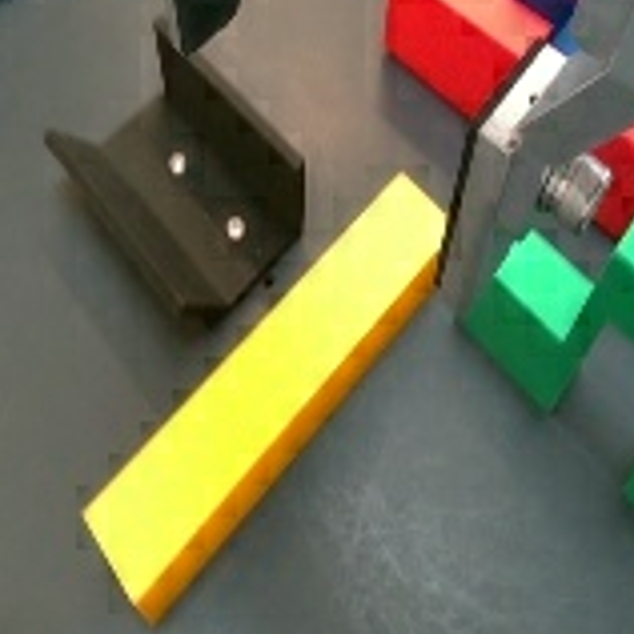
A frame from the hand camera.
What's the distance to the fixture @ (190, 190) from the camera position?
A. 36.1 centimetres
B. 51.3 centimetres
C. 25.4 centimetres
A
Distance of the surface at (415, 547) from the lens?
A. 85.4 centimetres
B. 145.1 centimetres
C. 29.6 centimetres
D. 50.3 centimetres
C
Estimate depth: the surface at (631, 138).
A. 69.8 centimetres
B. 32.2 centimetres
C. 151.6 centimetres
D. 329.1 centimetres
B
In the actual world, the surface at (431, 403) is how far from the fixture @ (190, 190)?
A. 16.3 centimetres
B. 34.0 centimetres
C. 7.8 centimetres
A
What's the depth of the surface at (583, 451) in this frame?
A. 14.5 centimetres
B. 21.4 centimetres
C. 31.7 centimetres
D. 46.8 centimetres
C
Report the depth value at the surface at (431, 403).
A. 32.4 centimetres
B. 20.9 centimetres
A
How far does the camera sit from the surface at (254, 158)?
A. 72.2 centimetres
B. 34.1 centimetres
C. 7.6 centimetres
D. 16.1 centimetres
B
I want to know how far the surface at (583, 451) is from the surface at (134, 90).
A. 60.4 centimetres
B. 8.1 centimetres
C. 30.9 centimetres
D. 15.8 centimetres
C
